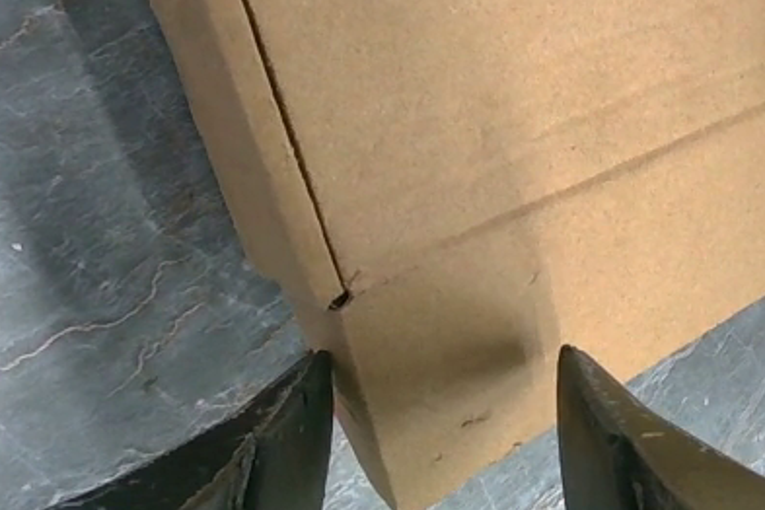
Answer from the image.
The separation between the fingertips and the box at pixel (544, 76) measures 5.9 cm.
